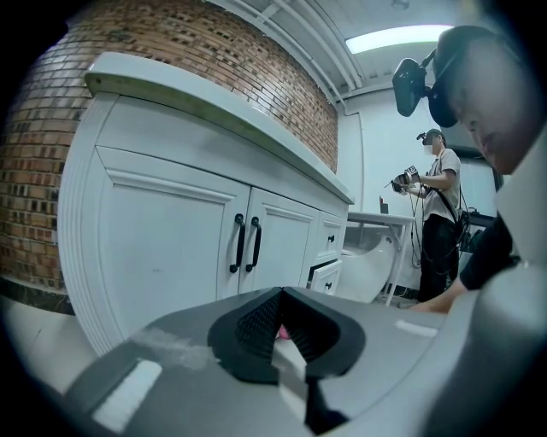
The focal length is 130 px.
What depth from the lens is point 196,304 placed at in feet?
0.676

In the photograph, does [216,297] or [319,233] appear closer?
[216,297]

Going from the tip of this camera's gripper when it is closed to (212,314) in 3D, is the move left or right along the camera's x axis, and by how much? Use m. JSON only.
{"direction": "left", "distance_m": 0.044}

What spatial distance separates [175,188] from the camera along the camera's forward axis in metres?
0.172

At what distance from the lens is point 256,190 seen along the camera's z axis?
0.911ft

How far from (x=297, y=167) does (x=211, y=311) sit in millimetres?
368

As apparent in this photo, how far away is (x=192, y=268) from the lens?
20.2cm

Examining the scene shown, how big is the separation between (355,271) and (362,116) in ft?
7.266

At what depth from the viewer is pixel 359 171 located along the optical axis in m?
1.506

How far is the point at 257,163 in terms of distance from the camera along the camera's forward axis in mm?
269

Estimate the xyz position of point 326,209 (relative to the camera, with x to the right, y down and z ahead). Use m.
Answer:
(0.207, -0.043, 0.510)

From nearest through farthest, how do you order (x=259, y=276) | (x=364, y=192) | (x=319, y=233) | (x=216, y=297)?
(x=216, y=297), (x=259, y=276), (x=319, y=233), (x=364, y=192)

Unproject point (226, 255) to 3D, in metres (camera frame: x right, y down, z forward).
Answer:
(-0.102, 0.072, 0.245)

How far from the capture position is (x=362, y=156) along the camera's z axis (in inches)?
58.10

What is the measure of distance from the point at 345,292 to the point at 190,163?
1.025 m

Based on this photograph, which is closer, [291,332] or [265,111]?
[291,332]

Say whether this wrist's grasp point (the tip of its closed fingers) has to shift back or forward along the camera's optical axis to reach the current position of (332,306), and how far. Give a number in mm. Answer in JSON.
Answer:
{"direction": "back", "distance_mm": 42}

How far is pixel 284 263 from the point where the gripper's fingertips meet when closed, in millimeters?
270

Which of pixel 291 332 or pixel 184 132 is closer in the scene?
pixel 291 332

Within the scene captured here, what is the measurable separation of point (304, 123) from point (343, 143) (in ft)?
3.011

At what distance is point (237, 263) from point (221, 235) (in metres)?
0.062

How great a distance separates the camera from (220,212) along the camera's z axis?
0.230 m

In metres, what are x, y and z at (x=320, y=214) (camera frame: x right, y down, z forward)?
(0.164, -0.020, 0.472)

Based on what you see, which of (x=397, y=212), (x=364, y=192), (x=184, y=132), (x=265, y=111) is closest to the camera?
(x=184, y=132)

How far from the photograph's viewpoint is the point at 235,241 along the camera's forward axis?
0.256m

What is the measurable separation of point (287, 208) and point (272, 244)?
105 mm

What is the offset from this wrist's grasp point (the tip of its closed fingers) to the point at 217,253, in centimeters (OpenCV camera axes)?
(-12.3, 1.1, 12.4)
